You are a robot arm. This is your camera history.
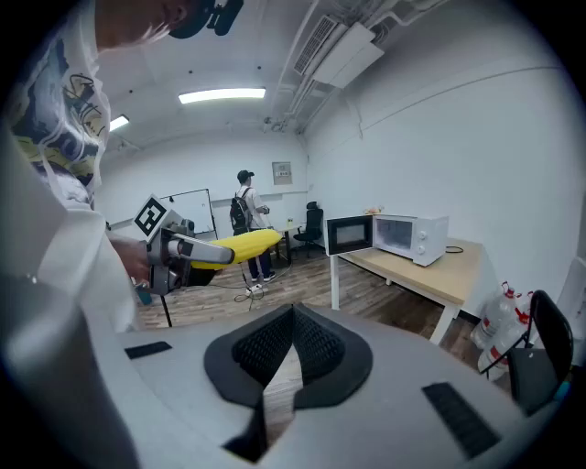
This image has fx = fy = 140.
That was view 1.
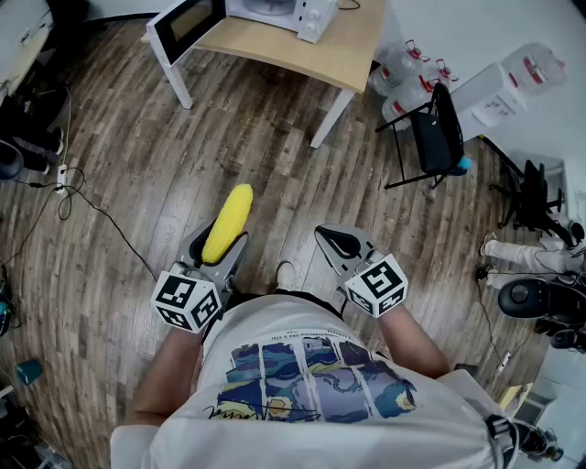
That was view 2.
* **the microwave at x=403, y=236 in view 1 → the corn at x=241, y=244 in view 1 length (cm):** 90.5
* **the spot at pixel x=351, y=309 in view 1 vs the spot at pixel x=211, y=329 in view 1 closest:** spot at pixel x=211, y=329 in view 1
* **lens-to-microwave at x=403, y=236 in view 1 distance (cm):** 71.5
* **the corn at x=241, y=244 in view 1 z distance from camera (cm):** 20.8
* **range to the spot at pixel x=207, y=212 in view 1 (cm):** 256.6
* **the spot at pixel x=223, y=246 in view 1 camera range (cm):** 20.0
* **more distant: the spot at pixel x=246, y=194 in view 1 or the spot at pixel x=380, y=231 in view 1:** spot at pixel x=246, y=194 in view 1
